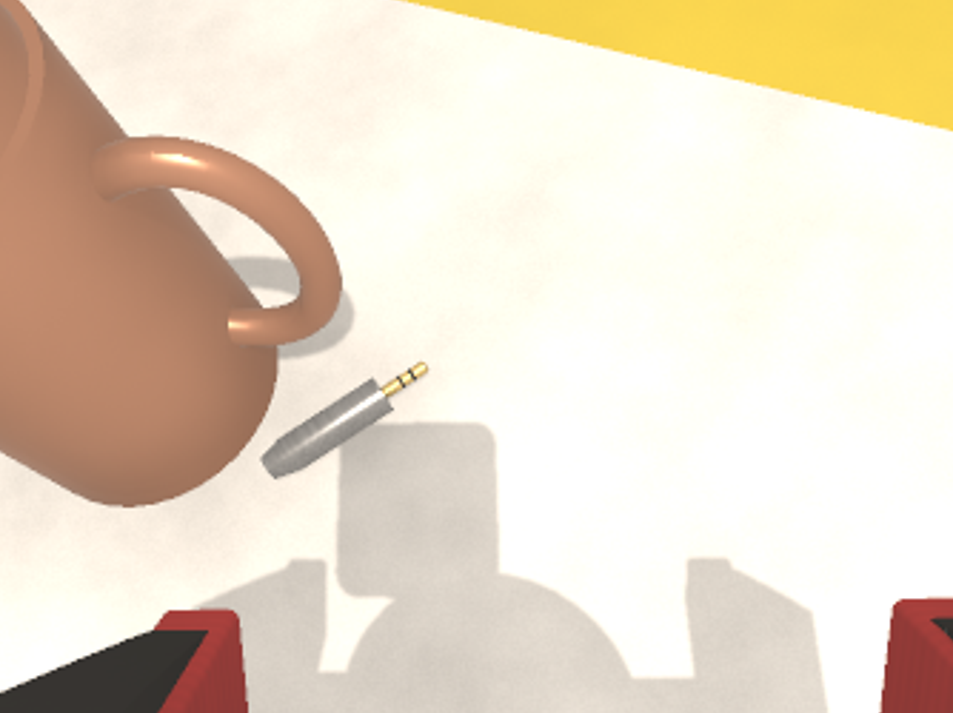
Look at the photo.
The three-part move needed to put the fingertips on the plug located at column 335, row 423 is 0.051 metres to the left, 0.002 metres up and 0.132 metres forward.
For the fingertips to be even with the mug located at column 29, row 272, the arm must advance 0.072 metres.
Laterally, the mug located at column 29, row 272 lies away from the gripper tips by 0.097 metres to the left.
